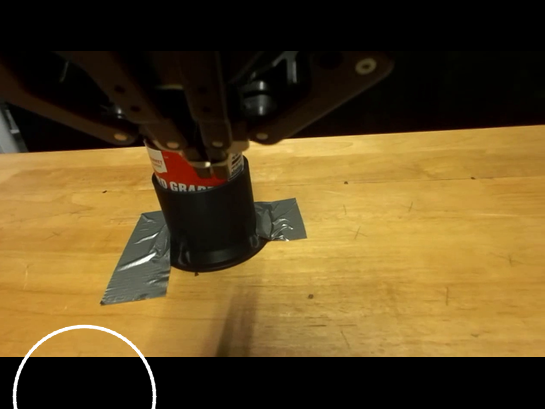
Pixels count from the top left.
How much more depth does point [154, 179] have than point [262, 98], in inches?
Roughly 5.1 in.
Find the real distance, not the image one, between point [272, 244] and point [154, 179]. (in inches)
Roughly 4.4 in.
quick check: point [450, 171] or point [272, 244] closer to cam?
Point [272, 244].
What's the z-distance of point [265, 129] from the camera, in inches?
Roughly 4.6 in.
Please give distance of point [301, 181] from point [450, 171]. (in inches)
Roughly 6.6 in.
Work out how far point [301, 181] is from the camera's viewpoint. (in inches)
Roughly 14.6 in.
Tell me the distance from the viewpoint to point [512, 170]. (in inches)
Roughly 13.8 in.
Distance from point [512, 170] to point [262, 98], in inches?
Roughly 13.9 in.
